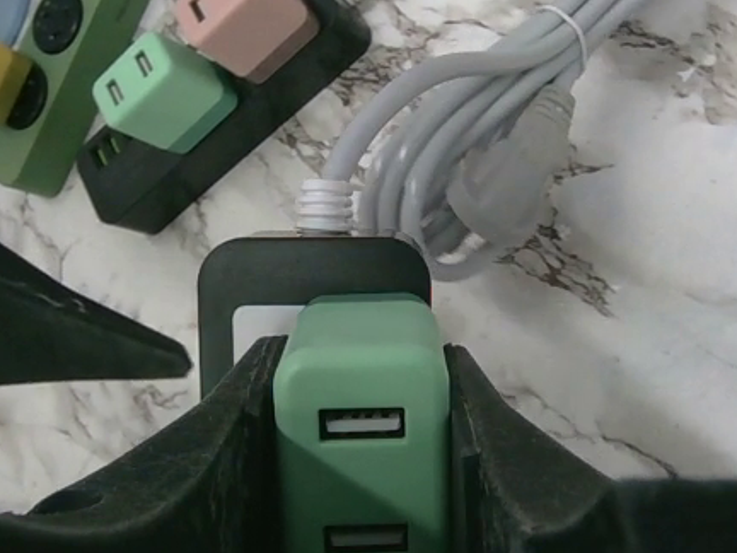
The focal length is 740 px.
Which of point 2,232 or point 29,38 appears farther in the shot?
point 2,232

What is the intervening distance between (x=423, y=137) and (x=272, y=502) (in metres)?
0.143

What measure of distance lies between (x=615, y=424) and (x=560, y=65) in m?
0.133

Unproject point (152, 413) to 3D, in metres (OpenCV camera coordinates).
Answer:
(-0.108, 0.069, 0.379)

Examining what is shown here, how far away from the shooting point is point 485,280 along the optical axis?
1.001 feet

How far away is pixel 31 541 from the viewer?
0.140 ft

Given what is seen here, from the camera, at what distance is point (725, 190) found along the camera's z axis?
0.266m

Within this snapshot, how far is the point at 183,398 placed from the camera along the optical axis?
371 millimetres

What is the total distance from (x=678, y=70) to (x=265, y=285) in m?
0.204

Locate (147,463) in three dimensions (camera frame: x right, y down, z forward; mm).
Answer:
(-25, 21, 86)

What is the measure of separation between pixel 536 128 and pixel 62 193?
0.299m

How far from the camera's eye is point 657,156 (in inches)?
10.95

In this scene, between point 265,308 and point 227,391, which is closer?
point 227,391

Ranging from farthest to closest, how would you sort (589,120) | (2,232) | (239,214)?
1. (2,232)
2. (239,214)
3. (589,120)

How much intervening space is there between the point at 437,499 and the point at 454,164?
134mm

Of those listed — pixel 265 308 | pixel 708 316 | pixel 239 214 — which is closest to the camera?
pixel 265 308

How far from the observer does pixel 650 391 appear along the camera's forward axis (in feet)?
0.888

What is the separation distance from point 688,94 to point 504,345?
120 millimetres

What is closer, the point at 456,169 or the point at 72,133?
the point at 456,169

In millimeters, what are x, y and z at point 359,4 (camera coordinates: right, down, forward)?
(-4, -129, 349)

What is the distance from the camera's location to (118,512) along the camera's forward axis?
0.223 feet

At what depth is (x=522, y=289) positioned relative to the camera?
0.976ft

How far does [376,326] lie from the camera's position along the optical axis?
0.410ft
